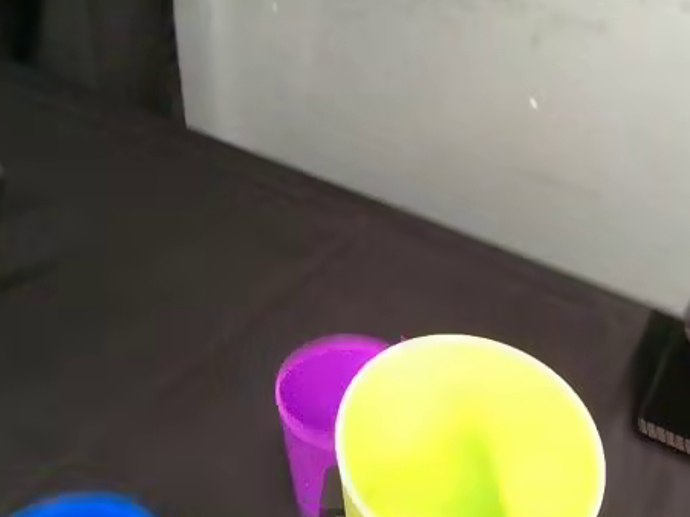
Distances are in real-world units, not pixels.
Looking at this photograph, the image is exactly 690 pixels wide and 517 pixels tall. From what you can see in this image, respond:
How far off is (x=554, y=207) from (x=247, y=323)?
48.8 cm

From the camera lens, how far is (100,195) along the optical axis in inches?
21.87

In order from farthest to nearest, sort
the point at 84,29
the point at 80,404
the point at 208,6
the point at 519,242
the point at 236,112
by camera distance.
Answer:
the point at 236,112 → the point at 208,6 → the point at 84,29 → the point at 519,242 → the point at 80,404

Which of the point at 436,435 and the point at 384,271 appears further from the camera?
the point at 384,271

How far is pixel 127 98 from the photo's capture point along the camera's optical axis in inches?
35.34

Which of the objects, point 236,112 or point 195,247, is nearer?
point 195,247

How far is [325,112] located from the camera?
3.002ft

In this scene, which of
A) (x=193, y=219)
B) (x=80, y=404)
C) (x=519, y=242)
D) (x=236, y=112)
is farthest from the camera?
(x=236, y=112)

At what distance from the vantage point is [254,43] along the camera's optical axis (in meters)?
0.940

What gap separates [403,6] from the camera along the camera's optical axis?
2.518 feet

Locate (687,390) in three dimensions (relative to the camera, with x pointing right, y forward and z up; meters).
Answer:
(0.190, 0.312, -0.073)

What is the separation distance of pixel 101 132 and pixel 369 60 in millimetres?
360

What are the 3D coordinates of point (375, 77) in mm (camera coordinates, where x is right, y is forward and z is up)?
(44, 836, 247)

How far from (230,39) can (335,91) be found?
20.4 centimetres

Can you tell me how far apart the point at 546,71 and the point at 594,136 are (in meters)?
0.094

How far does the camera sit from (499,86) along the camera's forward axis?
733mm

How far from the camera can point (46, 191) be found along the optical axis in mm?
554

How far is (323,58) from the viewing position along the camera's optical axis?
87.6 cm

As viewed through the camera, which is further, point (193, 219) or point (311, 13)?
point (311, 13)

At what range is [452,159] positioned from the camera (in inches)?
32.21

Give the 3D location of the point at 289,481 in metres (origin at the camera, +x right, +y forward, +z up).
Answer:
(-0.029, 0.317, -0.118)

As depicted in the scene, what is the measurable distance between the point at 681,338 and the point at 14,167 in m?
0.571

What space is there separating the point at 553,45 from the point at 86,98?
1.764 ft
